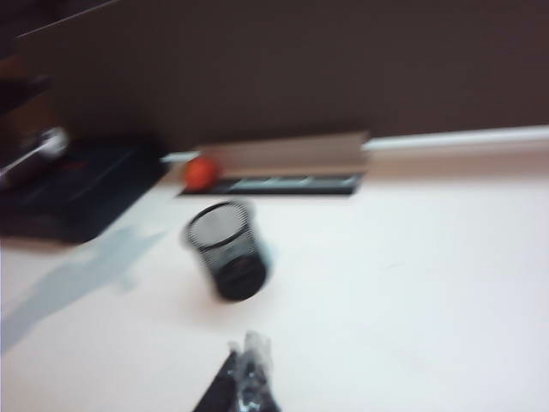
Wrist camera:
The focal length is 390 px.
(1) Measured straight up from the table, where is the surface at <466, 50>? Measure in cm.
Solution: 15.8
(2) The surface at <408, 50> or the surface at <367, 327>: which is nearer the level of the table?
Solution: surface at <367, 327>
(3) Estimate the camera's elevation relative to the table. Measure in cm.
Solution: 36.2
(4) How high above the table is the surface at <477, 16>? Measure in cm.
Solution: 20.0
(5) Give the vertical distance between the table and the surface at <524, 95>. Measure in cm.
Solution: 8.2
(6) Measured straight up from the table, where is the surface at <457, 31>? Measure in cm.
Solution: 18.5
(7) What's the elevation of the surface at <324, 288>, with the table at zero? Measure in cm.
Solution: 0.0
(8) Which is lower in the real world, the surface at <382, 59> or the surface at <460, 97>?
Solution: surface at <460, 97>
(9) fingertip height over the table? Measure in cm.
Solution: 28.2
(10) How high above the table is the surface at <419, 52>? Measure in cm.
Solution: 16.5
